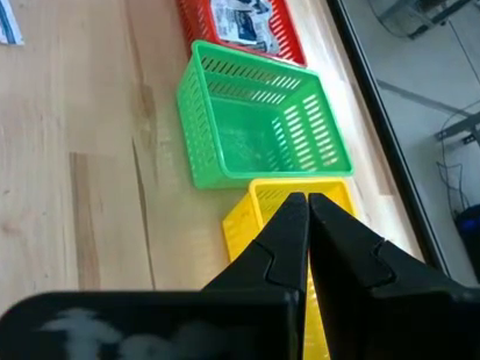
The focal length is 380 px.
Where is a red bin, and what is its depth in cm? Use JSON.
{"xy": [202, 30], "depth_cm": 32.4}
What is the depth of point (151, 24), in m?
0.342
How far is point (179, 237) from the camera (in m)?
0.272
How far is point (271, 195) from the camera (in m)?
0.293
